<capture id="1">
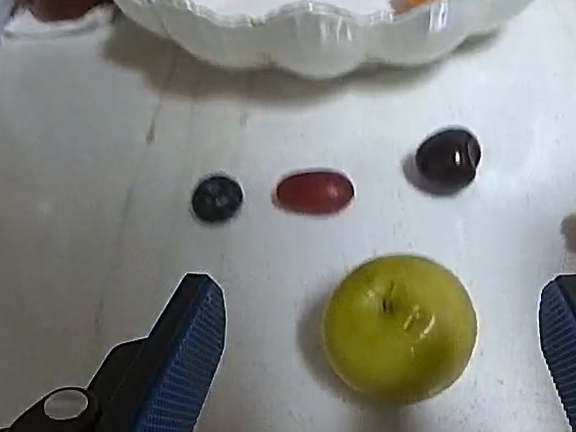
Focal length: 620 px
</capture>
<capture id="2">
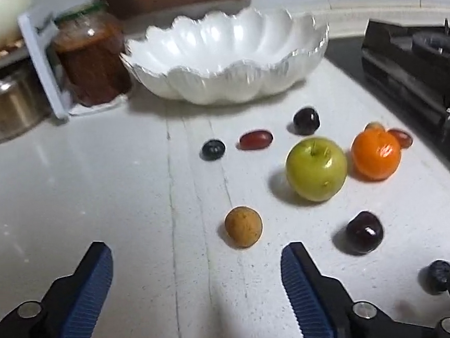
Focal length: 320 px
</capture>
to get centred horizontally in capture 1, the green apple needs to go left.
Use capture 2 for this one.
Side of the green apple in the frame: right.
